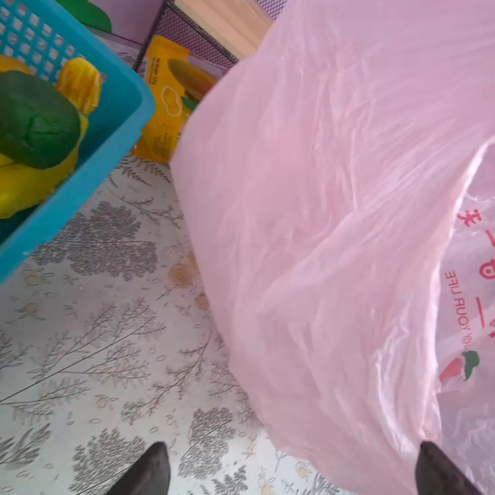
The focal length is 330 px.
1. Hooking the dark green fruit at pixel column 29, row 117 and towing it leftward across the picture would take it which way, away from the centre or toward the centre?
away from the centre
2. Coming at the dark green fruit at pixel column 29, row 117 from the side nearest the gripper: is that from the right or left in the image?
right
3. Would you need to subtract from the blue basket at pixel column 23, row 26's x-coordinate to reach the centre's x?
no
